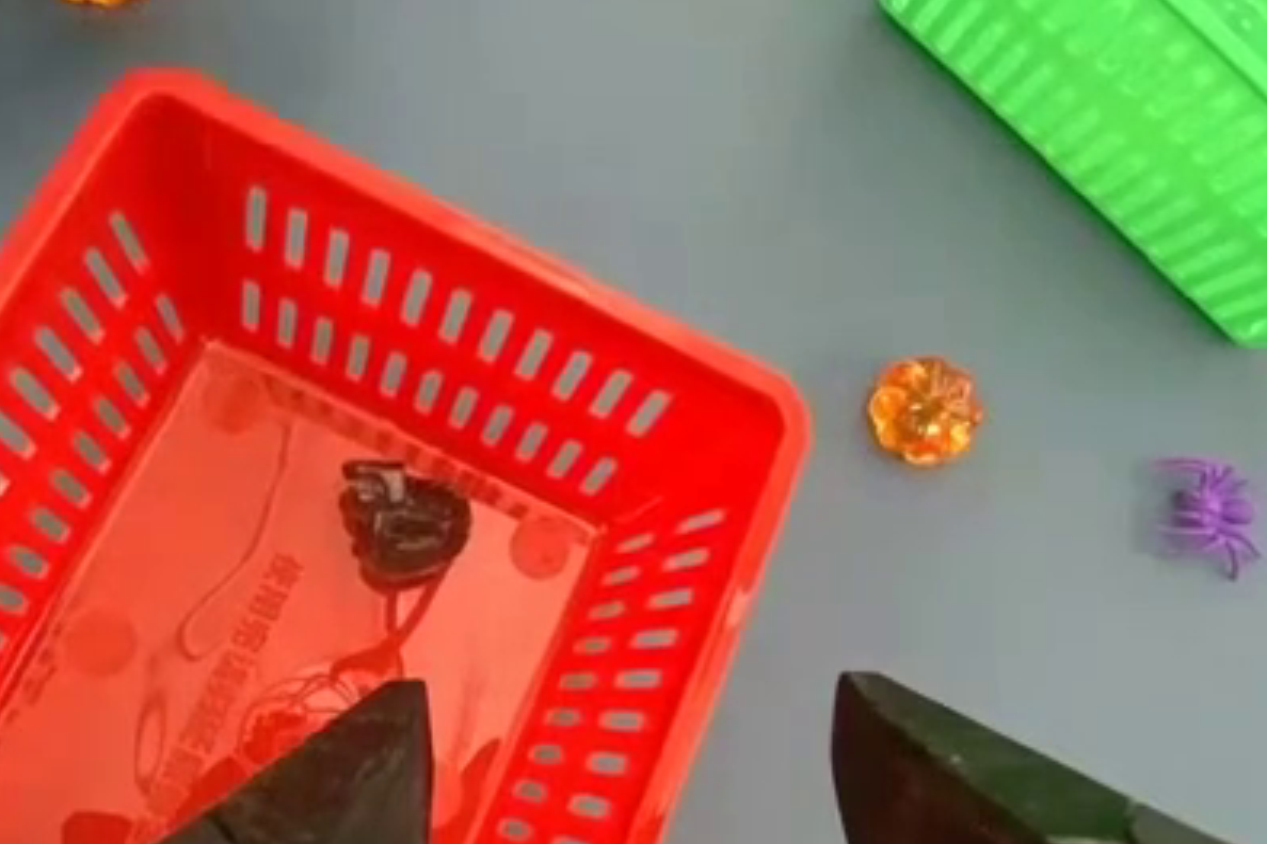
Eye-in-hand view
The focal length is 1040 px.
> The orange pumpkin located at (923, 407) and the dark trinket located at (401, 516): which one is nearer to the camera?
That's the dark trinket.
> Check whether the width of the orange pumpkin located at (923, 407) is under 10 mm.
No.
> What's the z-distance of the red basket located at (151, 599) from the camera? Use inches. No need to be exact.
Looks like 7 in.
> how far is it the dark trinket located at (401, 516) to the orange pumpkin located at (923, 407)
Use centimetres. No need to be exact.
12 cm or so.
